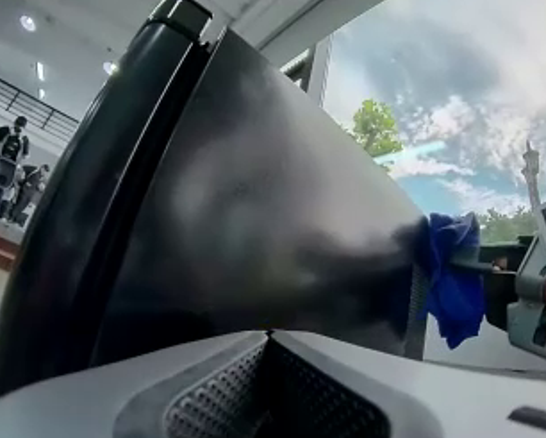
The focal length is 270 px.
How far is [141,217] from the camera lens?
109 mm

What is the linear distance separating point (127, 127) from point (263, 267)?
0.100m

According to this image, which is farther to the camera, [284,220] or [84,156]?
[284,220]

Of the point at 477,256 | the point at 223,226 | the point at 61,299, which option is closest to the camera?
the point at 61,299

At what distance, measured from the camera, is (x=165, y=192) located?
11.7 cm

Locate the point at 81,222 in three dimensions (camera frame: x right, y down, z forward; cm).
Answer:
(-7.6, 0.2, 9.4)

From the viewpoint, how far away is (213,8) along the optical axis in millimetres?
2327

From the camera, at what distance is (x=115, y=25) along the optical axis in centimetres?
256.4

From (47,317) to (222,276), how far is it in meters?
0.079

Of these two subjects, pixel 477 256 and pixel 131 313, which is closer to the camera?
pixel 131 313

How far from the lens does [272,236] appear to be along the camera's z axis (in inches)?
6.17

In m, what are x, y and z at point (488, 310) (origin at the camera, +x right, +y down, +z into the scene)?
(0.248, 0.109, 0.259)

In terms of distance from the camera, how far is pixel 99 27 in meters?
2.451

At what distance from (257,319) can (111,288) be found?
79mm

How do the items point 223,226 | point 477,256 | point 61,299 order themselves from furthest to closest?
point 477,256 → point 223,226 → point 61,299

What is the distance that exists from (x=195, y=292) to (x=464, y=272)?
1.032ft

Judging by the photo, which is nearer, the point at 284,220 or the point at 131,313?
the point at 131,313

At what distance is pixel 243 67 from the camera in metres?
0.155

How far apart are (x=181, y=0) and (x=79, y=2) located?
395.7 cm

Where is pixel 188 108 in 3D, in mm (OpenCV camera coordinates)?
(-43, -57, 127)

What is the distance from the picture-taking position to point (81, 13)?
2277 millimetres

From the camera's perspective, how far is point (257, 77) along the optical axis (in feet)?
0.531

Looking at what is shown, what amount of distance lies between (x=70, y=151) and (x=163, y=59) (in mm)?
69
